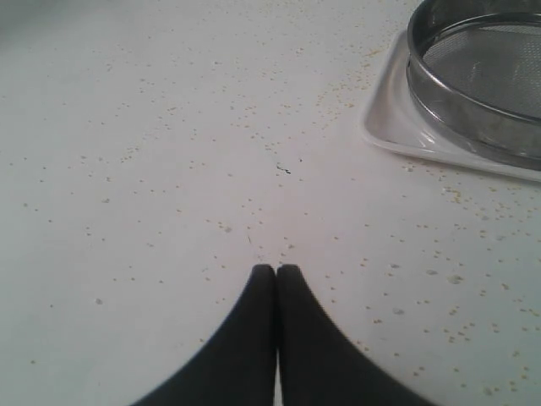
**Is the arm lined up on the white tray at column 385, row 118, give or take 2 inches?
(A) Yes
(B) No**
B

**Are my fingertips within 16 inches of the sieve at column 456, row 94?
(A) No
(B) Yes**
B

**Along the approach direction, how far must the gripper still advance to reach the white tray at column 385, row 118?
(A) 10 inches
(B) 6 inches**
A

